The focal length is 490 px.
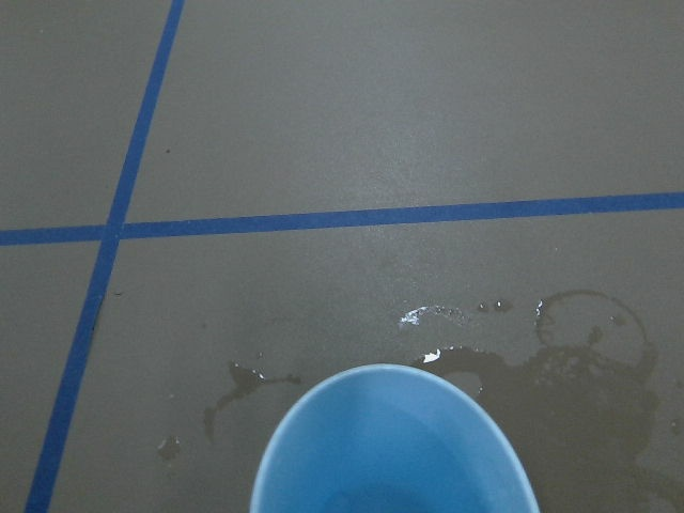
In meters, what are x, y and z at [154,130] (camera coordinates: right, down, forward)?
(-0.116, -0.076, 0.304)

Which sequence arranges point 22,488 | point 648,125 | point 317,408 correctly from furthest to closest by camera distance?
point 648,125, point 22,488, point 317,408

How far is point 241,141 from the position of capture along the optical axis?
0.294 m

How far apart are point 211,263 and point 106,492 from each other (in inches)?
4.30

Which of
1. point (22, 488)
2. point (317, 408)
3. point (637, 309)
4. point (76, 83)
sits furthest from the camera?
point (76, 83)

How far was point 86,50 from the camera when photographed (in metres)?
0.349

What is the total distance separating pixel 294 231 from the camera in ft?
0.848

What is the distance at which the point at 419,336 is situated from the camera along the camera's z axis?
0.736 ft

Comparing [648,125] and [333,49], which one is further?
[333,49]

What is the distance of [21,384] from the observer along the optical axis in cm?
22.4

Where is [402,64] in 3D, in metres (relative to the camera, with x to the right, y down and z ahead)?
(0.039, -0.124, 0.322)

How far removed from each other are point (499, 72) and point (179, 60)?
21.4cm

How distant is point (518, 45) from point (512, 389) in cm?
23.1

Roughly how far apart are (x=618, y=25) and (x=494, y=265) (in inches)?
8.42

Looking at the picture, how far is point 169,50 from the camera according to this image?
0.343 meters

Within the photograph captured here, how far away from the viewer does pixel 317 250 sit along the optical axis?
0.825 ft

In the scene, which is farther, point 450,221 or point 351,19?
point 351,19

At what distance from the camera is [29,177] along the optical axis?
0.289 m

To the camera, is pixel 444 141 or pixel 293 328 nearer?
pixel 293 328

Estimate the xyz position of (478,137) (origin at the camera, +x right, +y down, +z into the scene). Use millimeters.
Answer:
(78, -68, 285)

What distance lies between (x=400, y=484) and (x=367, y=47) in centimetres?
27.1

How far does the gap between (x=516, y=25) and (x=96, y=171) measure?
0.944 ft

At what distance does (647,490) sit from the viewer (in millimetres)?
187
